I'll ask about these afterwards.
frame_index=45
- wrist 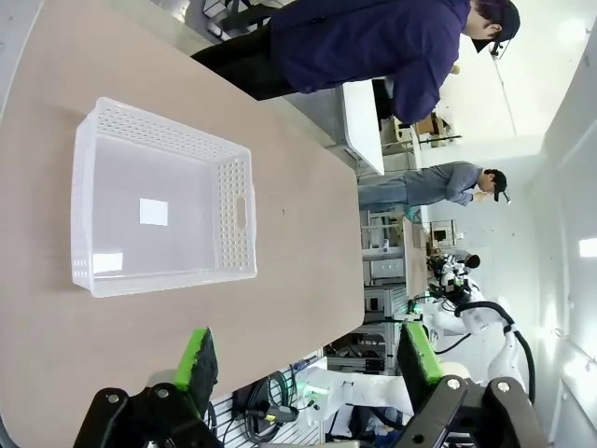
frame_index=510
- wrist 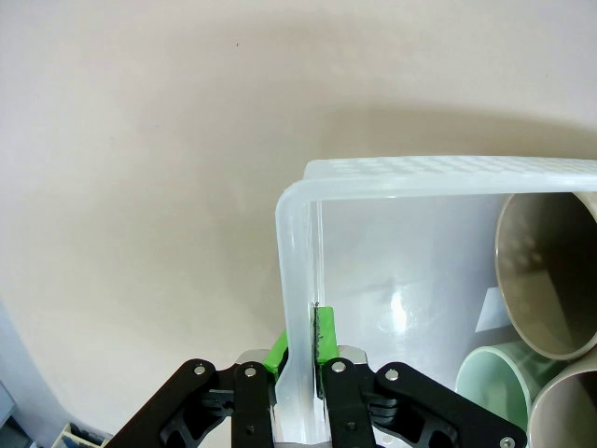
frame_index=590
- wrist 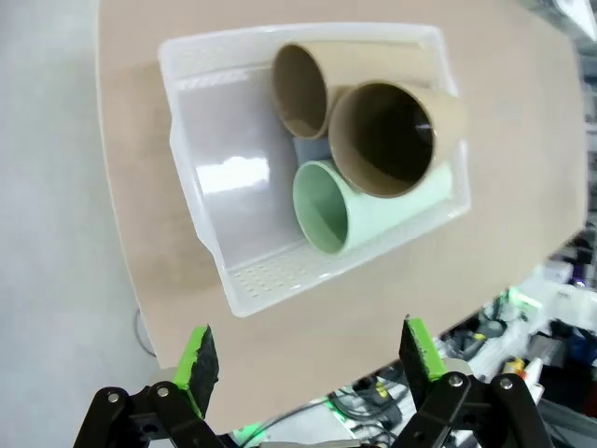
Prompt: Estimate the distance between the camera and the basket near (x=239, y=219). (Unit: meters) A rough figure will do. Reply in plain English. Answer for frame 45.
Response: About 0.5 metres.

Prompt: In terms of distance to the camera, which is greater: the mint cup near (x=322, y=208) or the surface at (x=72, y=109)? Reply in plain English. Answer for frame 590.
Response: Probably the surface at (x=72, y=109).

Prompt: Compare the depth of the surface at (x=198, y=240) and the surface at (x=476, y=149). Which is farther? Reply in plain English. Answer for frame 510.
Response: The surface at (x=198, y=240), it's more distant.

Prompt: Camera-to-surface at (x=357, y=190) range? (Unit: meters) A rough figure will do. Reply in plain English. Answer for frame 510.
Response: 0.1 metres from the camera.

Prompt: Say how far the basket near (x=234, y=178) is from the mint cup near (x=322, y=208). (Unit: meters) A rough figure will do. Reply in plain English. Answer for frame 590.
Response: About 0.1 metres.

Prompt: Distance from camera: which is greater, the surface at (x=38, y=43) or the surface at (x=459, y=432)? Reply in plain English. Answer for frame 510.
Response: The surface at (x=38, y=43) lies farther out.

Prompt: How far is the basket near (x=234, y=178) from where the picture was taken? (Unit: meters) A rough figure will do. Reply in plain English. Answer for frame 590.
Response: Around 0.3 metres.

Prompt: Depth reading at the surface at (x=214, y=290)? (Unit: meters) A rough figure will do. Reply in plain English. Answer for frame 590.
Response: Close to 0.3 metres.

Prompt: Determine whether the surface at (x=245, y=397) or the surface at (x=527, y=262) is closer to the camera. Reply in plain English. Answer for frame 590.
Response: The surface at (x=245, y=397) is nearer.

